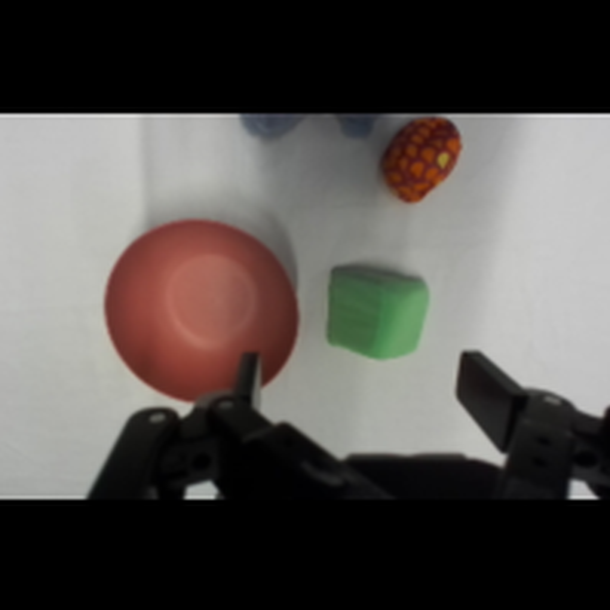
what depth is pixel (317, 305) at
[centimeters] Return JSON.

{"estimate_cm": 39.3}

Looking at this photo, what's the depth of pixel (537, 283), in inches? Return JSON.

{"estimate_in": 15.6}

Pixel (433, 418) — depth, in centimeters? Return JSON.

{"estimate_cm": 43.6}

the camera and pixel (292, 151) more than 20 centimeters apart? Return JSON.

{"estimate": true}

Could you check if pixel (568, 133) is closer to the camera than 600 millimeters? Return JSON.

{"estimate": true}

